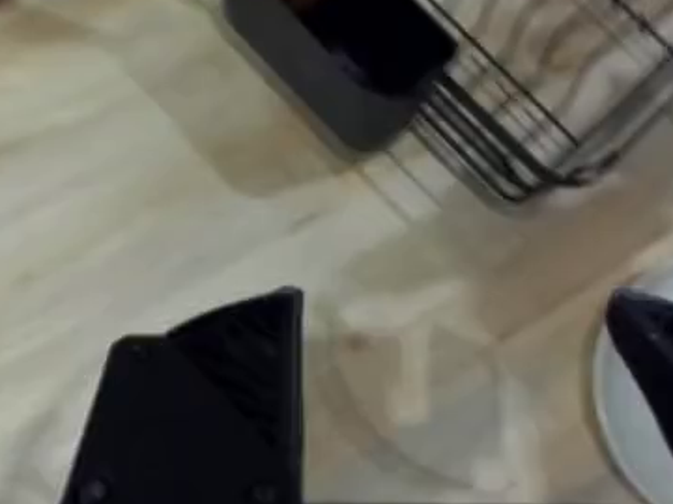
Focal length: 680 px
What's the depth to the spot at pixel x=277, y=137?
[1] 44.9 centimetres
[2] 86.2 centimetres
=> [1]
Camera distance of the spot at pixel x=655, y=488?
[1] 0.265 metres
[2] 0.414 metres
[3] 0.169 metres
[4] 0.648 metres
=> [2]
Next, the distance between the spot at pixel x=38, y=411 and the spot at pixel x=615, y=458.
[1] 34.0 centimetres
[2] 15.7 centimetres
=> [1]
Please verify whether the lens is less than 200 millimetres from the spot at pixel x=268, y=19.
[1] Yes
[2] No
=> [2]
